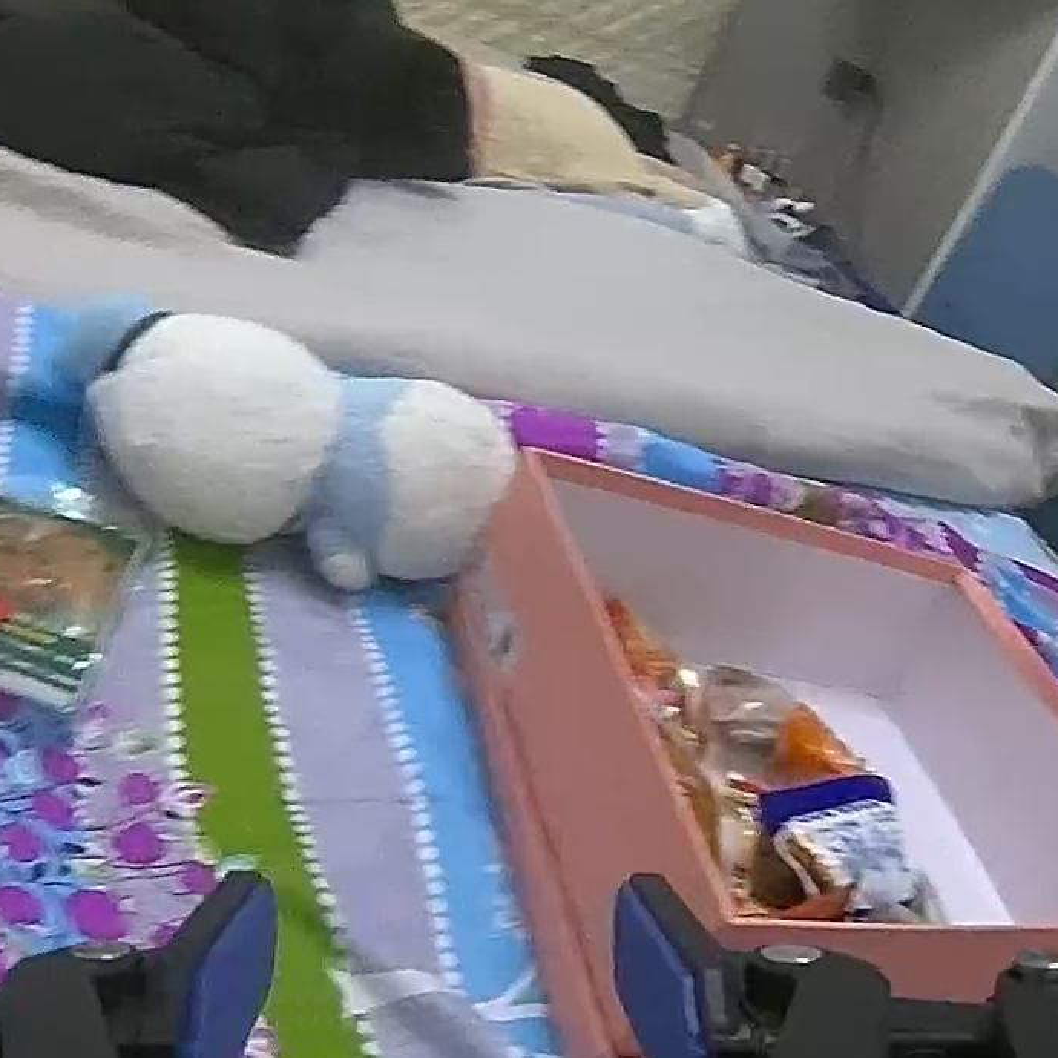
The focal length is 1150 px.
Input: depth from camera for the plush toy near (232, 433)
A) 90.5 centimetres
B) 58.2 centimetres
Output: B
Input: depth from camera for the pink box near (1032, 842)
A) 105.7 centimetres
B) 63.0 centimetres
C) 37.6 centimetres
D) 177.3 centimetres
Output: B
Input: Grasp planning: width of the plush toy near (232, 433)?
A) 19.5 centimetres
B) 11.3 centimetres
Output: B
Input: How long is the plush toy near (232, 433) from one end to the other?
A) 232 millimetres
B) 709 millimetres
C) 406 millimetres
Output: A
